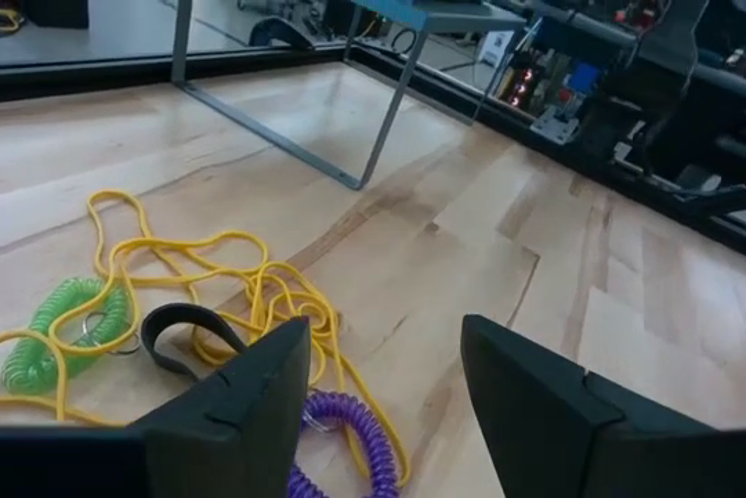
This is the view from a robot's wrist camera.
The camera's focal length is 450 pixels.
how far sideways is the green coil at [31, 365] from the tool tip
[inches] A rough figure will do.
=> 5 in to the left
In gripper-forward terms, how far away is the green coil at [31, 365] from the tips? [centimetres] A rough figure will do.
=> 4 cm
